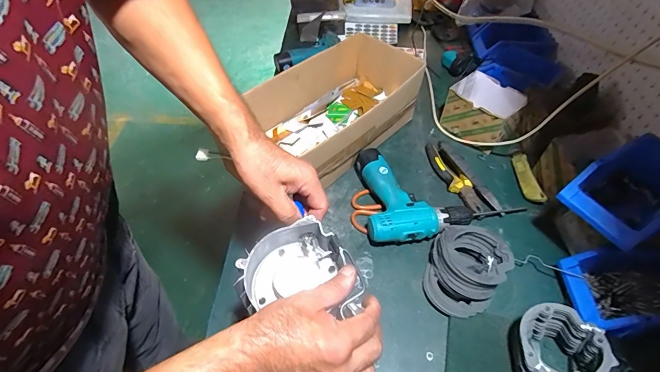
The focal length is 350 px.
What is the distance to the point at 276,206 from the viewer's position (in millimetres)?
403

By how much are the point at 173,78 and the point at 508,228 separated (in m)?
0.60

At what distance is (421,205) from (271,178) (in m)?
0.32

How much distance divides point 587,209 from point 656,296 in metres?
0.18

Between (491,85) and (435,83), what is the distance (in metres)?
0.19

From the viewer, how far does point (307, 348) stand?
0.29 metres

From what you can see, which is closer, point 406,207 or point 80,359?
point 80,359

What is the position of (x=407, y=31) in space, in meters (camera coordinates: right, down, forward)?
(0.241, -0.481, 1.086)

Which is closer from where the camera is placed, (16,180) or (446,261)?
(16,180)

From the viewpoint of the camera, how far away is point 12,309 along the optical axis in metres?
0.22

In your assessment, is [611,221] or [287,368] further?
[611,221]

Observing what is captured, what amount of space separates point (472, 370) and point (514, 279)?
18.1 centimetres

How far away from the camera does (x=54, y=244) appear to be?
24.5cm

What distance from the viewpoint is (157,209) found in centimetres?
152.4

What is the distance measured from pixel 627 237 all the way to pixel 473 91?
1.438 feet

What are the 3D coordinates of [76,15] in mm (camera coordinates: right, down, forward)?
(-185, -124, 255)

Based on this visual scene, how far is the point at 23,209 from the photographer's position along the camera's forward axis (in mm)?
202

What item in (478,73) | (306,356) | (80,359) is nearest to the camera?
(306,356)

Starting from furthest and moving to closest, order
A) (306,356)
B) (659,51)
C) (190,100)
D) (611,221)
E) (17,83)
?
(659,51), (611,221), (190,100), (306,356), (17,83)

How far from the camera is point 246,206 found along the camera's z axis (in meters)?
0.69

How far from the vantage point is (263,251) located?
0.41 meters

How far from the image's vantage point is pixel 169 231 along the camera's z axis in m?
1.39

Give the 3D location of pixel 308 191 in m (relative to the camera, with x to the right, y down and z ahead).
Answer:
(-0.026, 0.007, 0.412)
